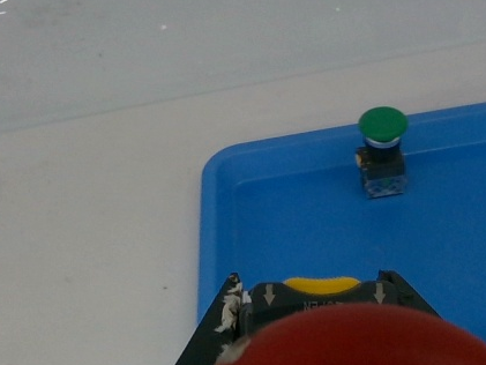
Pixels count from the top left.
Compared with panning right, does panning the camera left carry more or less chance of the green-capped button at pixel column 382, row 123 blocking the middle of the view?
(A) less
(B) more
(A)

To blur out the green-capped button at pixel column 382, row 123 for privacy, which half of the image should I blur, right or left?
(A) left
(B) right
(B)

